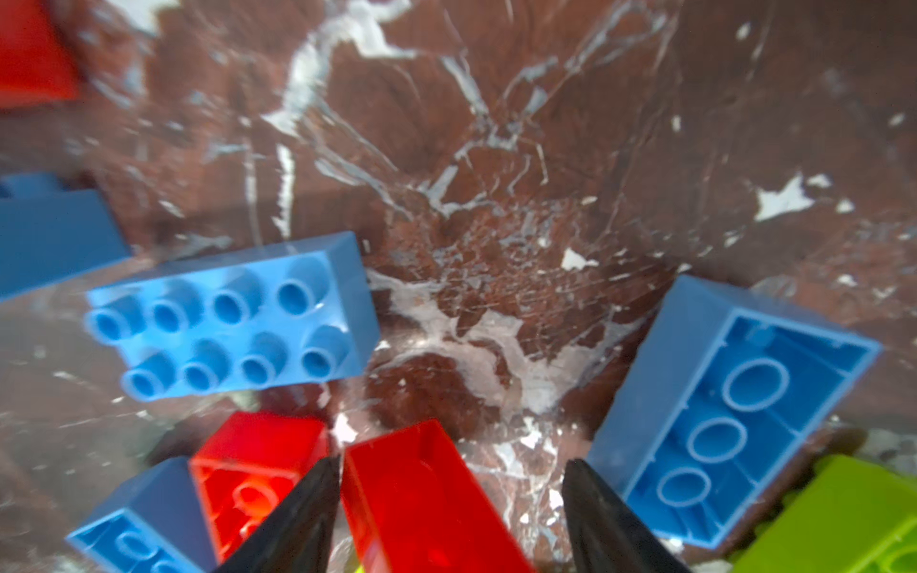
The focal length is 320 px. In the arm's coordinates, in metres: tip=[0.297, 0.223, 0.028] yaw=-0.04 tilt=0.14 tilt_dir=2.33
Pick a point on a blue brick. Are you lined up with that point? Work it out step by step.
Blue brick: pixel (144, 532)
Spot straight below the gripper: (444, 463)
Error right in the image ≈ -0.104 m
Error up in the image ≈ -0.033 m
Image right, in the arm's axes = (cos(yaw), sin(yaw)) = (cos(-0.04), sin(-0.04)) = (0.999, -0.040)
Image up, in the arm's axes = (-sin(yaw), cos(yaw)) = (0.040, 0.999)
Move = error right * image right + error up * image up = -0.104 * (0.999, -0.040) + (-0.033) * (0.040, 0.999) = (-0.105, -0.029) m
Target = tip + move = (0.297, 0.223) + (-0.105, -0.029) = (0.192, 0.194) m
Distance to move = sqrt((-0.105)^2 + (-0.029)^2) = 0.109 m
Lined up (within 0.02 m)? 0.109 >= 0.02, so no
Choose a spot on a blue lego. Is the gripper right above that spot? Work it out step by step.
Blue lego: pixel (743, 368)
Spot straight below the gripper: (444, 463)
Error right in the image ≈ 0.067 m
Error up in the image ≈ 0.041 m
Image right, in the arm's axes = (cos(yaw), sin(yaw)) = (cos(-0.04), sin(-0.04)) = (0.999, -0.040)
Image up, in the arm's axes = (-sin(yaw), cos(yaw)) = (0.040, 0.999)
Move = error right * image right + error up * image up = 0.067 * (0.999, -0.040) + 0.041 * (0.040, 0.999) = (0.069, 0.038) m
Target = tip + move = (0.297, 0.223) + (0.069, 0.038) = (0.366, 0.261) m
Distance to move = sqrt(0.069^2 + 0.038^2) = 0.079 m
Lined up (within 0.02 m)? 0.079 >= 0.02, so no
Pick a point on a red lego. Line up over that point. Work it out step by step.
Red lego: pixel (262, 450)
Spot straight below the gripper: (444, 463)
Error right in the image ≈ -0.054 m
Error up in the image ≈ 0.003 m
Image right, in the arm's axes = (cos(yaw), sin(yaw)) = (cos(-0.04), sin(-0.04)) = (0.999, -0.040)
Image up, in the arm's axes = (-sin(yaw), cos(yaw)) = (0.040, 0.999)
Move = error right * image right + error up * image up = -0.054 * (0.999, -0.040) + 0.003 * (0.040, 0.999) = (-0.054, 0.005) m
Target = tip + move = (0.297, 0.223) + (-0.054, 0.005) = (0.243, 0.228) m
Distance to move = sqrt((-0.054)^2 + 0.005^2) = 0.054 m
Lined up to begin with (within 0.02 m)? 0.054 >= 0.02, so no
